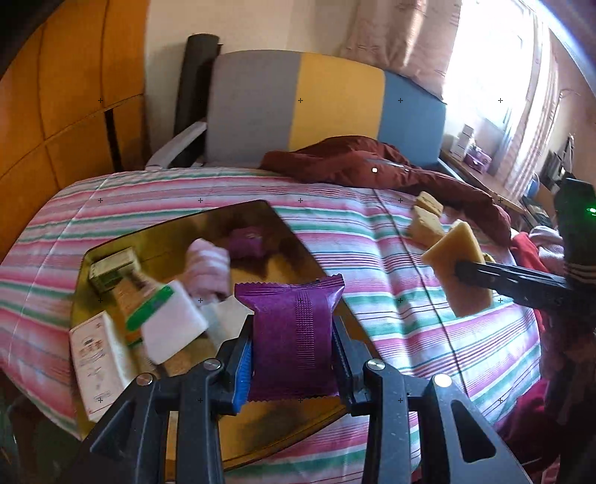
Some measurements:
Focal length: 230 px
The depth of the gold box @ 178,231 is 284 mm.
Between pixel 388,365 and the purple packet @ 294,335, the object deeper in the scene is the purple packet @ 294,335.
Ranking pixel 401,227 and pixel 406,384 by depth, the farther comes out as pixel 401,227.
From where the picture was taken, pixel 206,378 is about 69 mm away.
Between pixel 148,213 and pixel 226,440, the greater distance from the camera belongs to pixel 148,213.
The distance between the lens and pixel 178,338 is 160 mm.
